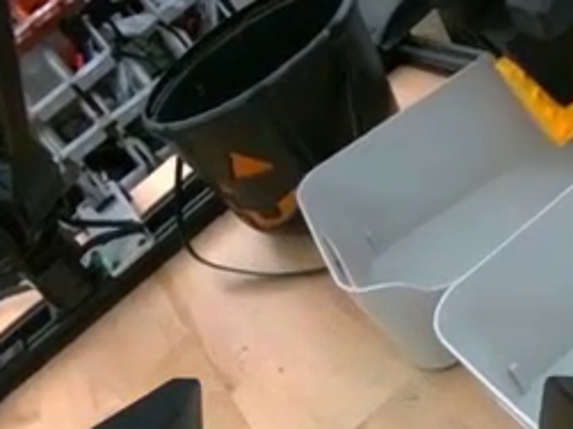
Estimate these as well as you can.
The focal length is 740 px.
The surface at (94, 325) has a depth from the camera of 65.6 cm.
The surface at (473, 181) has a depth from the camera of 49.2 cm.
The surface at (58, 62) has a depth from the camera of 214.8 cm.
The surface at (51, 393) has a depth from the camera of 61.0 cm.
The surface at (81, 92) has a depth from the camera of 217.5 cm.
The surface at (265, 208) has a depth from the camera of 53.7 cm.
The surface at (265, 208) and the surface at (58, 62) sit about 178.2 cm from each other.
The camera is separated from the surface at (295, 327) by 50.1 cm.
